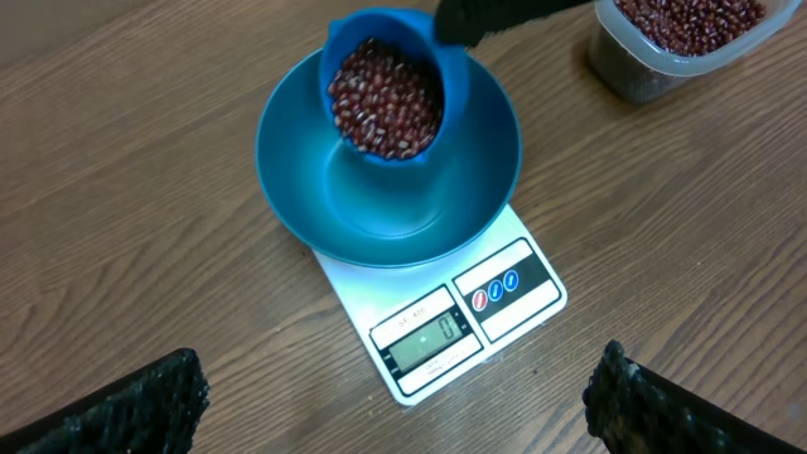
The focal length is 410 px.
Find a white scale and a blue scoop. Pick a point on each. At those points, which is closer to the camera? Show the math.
White scale: at (438, 313), depth ≈ 30.5 cm
Blue scoop: at (396, 25), depth ≈ 21.5 cm
Comparison: 21.5 < 30.5
Closer to the camera: blue scoop
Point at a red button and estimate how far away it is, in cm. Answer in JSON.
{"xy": [481, 296], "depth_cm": 31.0}
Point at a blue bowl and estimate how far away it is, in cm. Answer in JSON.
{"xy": [382, 216], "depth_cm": 31.4}
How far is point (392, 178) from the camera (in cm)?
32.2
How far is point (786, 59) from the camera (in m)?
0.40
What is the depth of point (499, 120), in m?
0.28
